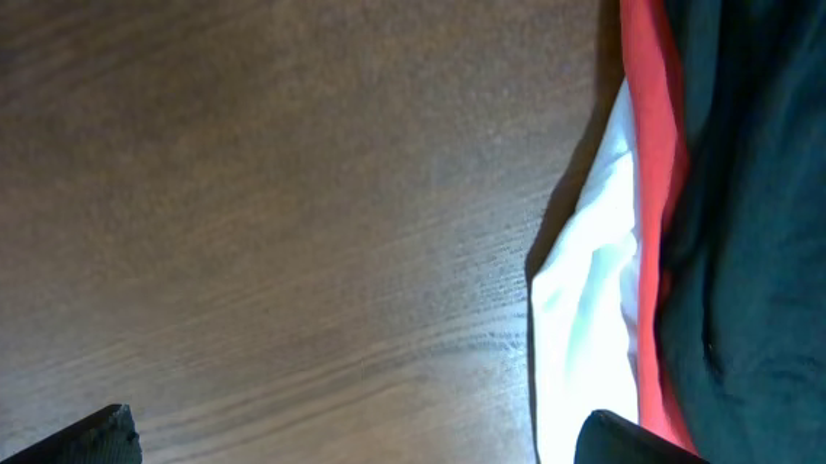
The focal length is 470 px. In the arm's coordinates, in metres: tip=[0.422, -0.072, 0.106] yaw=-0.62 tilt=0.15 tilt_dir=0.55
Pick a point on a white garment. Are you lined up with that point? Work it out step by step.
White garment: at (585, 282)
Going straight down, the gripper lands at: (343, 260)
Offset right in the image ~ 0.109 m
Offset up in the image ~ -0.010 m
Image right, in the arm's axes = (cos(yaw), sin(yaw)) = (cos(-0.62), sin(-0.62)) = (0.814, -0.581)
Image up, in the arm's axes = (-sin(yaw), cos(yaw)) = (0.581, 0.814)
Move = offset right * image right + offset up * image up = 0.109 * (0.814, -0.581) + (-0.010) * (0.581, 0.814) = (0.083, -0.071) m
New position = tip + move = (0.422, -0.072) + (0.083, -0.071) = (0.505, -0.143) m
Length of the move = sqrt(0.083**2 + (-0.071)**2) = 0.109 m
Lined up (within 0.02 m)? 0.109 >= 0.02, so no
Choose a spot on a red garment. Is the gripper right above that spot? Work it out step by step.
Red garment: at (649, 51)
Going straight down, the gripper lands at: (343, 260)
Offset right in the image ~ 0.114 m
Offset up in the image ~ 0.085 m
Image right, in the arm's axes = (cos(yaw), sin(yaw)) = (cos(-0.62), sin(-0.62)) = (0.814, -0.581)
Image up, in the arm's axes = (-sin(yaw), cos(yaw)) = (0.581, 0.814)
Move = offset right * image right + offset up * image up = 0.114 * (0.814, -0.581) + 0.085 * (0.581, 0.814) = (0.142, 0.003) m
New position = tip + move = (0.422, -0.072) + (0.142, 0.003) = (0.564, -0.069) m
Length of the move = sqrt(0.142**2 + 0.003**2) = 0.142 m
Lined up (within 0.02 m)? 0.142 >= 0.02, so no
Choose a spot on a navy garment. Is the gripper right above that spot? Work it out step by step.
Navy garment: at (743, 245)
Going straight down, the gripper lands at: (343, 260)
Offset right in the image ~ 0.152 m
Offset up in the image ~ 0.014 m
Image right, in the arm's axes = (cos(yaw), sin(yaw)) = (cos(-0.62), sin(-0.62)) = (0.814, -0.581)
Image up, in the arm's axes = (-sin(yaw), cos(yaw)) = (0.581, 0.814)
Move = offset right * image right + offset up * image up = 0.152 * (0.814, -0.581) + 0.014 * (0.581, 0.814) = (0.132, -0.077) m
New position = tip + move = (0.422, -0.072) + (0.132, -0.077) = (0.554, -0.149) m
Length of the move = sqrt(0.132**2 + (-0.077)**2) = 0.153 m
Lined up (within 0.02 m)? 0.153 >= 0.02, so no
